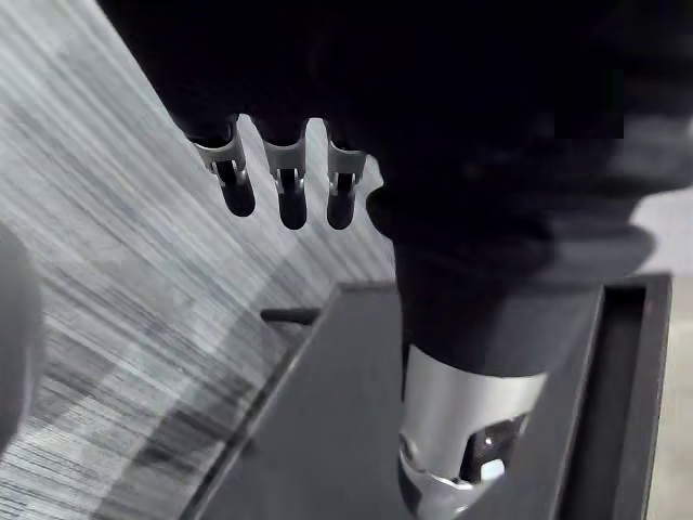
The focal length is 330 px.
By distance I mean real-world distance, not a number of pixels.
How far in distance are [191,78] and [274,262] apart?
0.697 meters

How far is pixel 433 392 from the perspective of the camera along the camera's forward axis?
0.274ft

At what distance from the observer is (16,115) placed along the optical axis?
46.3 centimetres

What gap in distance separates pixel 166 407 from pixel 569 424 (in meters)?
0.628

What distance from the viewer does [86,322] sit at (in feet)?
1.683

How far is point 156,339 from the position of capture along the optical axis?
581mm

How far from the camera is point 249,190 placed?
166 mm

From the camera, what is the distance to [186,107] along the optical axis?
0.085 metres

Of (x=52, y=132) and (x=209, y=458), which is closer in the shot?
(x=52, y=132)

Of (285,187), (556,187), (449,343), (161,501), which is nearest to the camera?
(556,187)

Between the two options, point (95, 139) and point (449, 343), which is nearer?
point (449, 343)

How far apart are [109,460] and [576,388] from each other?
0.671 meters

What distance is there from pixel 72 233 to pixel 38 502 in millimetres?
403

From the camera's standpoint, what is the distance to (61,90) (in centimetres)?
49.8

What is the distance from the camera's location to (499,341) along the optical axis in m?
0.072

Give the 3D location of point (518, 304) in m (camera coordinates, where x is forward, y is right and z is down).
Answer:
(0.067, 0.033, 0.007)

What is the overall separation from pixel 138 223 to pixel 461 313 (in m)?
0.640

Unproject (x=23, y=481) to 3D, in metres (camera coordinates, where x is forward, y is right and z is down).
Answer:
(0.456, -0.482, 0.309)

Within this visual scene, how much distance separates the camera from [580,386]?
0.714ft

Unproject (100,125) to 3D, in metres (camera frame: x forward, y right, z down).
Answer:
(0.531, -0.417, -0.234)

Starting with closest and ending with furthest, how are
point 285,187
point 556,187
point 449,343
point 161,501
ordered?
point 556,187 → point 449,343 → point 285,187 → point 161,501

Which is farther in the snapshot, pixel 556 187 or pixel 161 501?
pixel 161 501

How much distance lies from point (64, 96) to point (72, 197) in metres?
0.157
